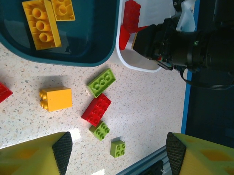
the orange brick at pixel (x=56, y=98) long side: 0.05 meters
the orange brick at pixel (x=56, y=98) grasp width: 0.04 meters
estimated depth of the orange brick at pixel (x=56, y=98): 0.22 meters
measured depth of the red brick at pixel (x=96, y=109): 0.29 meters
